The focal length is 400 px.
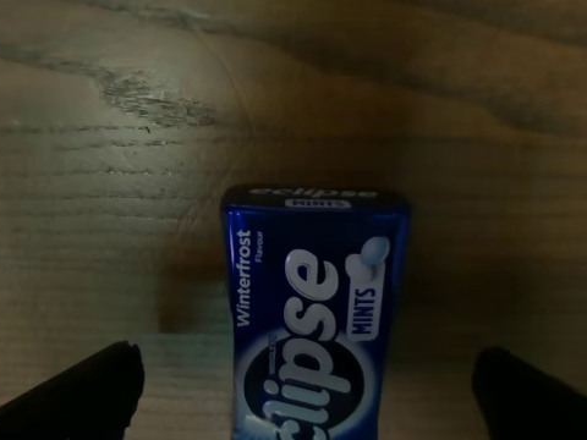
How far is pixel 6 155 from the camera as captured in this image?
0.333 ft

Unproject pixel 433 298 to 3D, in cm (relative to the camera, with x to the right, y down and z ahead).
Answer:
(4.0, 2.2, 11.1)

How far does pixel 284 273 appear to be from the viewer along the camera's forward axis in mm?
84

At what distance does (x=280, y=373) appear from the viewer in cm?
9.0

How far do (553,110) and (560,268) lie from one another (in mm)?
44

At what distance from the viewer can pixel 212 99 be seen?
0.320 ft

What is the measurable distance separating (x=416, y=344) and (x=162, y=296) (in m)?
0.07

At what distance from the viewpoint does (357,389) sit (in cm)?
9.1

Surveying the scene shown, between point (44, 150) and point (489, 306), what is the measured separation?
125mm

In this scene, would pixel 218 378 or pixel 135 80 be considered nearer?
pixel 135 80

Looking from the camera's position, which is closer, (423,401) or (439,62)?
(439,62)

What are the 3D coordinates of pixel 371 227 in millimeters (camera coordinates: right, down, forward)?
(16, 2, 82)

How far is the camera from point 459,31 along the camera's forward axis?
0.09m

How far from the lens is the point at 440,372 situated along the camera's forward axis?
0.385 feet

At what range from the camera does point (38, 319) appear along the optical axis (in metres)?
0.11

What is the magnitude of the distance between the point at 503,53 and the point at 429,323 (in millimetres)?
74
